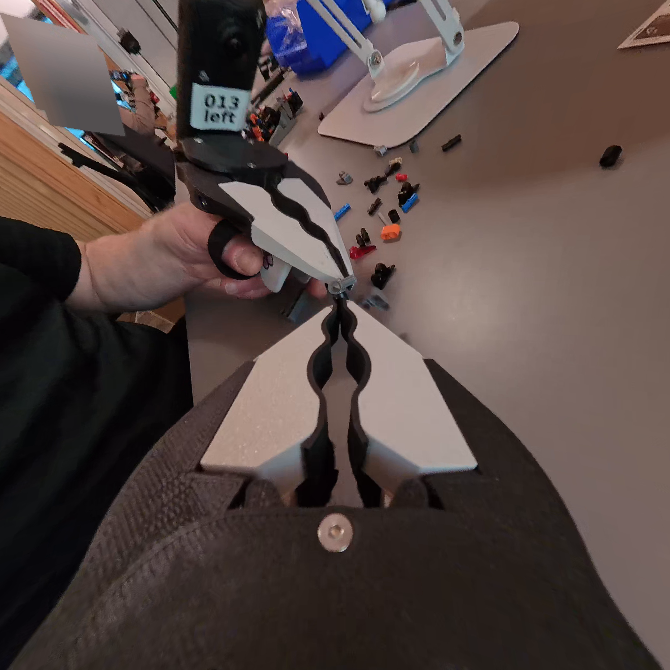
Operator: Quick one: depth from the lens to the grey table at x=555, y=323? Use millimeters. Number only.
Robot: 140
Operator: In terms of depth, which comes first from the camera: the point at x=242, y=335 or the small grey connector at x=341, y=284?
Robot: small grey connector at x=341, y=284
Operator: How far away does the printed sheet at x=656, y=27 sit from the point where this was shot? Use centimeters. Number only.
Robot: 18.7
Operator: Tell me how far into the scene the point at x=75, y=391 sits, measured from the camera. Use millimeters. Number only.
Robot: 244
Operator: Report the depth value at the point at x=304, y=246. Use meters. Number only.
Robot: 0.167
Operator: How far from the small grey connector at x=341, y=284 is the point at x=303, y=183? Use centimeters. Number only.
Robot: 9.9
